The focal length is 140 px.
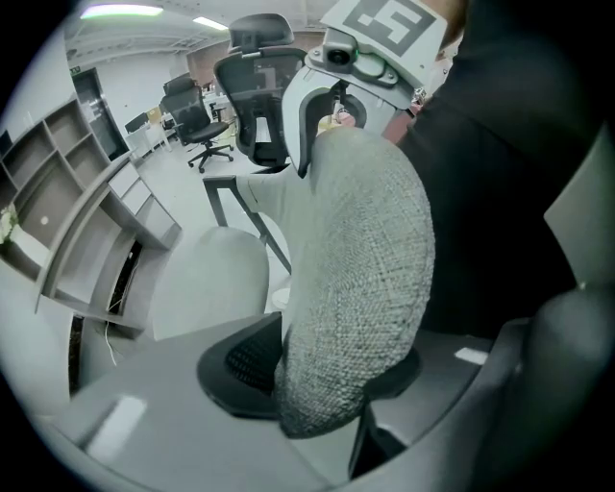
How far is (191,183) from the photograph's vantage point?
1.37 m

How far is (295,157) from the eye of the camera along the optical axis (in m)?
0.14

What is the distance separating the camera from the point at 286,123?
0.12 meters

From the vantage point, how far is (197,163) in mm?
1607

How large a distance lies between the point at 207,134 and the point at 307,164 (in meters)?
1.91

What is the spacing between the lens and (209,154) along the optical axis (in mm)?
1522

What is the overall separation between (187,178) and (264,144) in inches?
54.10

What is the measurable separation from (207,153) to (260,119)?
4.603 feet

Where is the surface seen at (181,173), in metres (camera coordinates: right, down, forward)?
(-1.731, -0.975, 1.492)

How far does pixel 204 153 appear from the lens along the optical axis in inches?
58.80

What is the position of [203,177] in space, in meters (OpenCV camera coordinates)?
(-1.247, -0.805, 1.424)

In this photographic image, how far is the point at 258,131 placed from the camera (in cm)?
74.8

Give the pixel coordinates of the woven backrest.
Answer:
(356, 269)

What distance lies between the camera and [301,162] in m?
0.14
